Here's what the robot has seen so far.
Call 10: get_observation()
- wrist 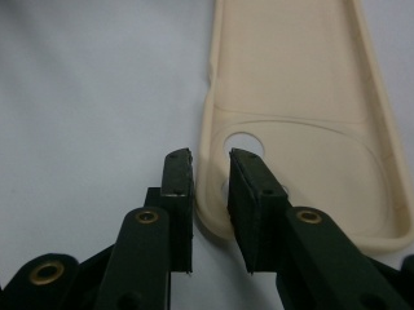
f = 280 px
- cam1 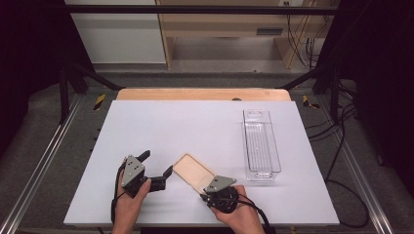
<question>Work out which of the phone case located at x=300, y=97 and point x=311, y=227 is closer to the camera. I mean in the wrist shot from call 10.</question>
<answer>point x=311, y=227</answer>
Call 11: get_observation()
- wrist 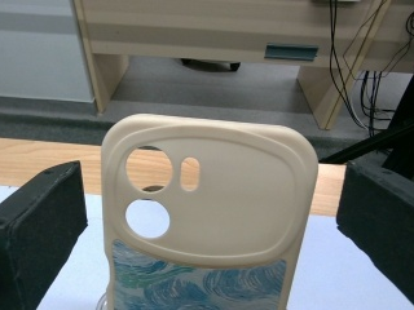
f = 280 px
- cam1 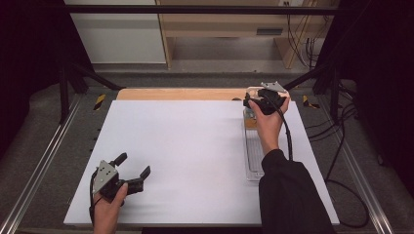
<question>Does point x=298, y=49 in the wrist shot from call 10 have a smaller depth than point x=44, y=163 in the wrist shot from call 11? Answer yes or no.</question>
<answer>yes</answer>
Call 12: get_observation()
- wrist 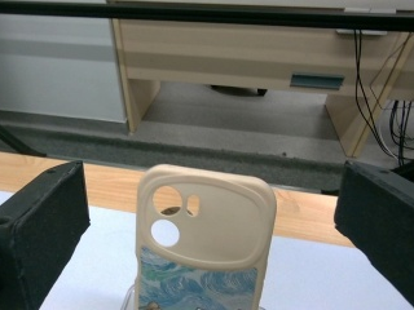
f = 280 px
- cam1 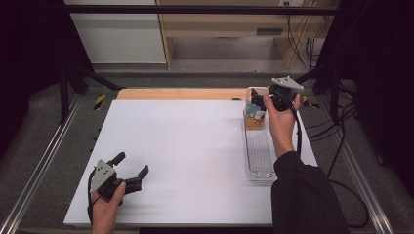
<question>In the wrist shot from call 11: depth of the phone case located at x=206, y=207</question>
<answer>0.109 m</answer>
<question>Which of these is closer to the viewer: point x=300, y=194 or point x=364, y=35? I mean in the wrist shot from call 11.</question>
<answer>point x=300, y=194</answer>
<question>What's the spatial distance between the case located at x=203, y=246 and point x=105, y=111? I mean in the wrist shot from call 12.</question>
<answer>1.472 m</answer>
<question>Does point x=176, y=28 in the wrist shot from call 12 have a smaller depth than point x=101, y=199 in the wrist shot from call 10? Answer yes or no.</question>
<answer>no</answer>
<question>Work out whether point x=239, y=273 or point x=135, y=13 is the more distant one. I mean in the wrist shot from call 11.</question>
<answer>point x=135, y=13</answer>
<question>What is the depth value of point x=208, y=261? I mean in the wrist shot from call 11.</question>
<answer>0.116 m</answer>
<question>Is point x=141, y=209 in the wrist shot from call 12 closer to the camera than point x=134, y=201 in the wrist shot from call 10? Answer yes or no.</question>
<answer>no</answer>
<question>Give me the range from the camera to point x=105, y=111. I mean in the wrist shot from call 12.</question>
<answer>1.499 m</answer>
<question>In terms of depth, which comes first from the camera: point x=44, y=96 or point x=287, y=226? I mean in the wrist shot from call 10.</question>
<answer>point x=287, y=226</answer>
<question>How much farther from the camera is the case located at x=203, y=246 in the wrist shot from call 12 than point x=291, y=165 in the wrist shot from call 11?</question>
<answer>0.064 m</answer>
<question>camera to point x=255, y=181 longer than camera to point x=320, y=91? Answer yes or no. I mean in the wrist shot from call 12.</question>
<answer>no</answer>
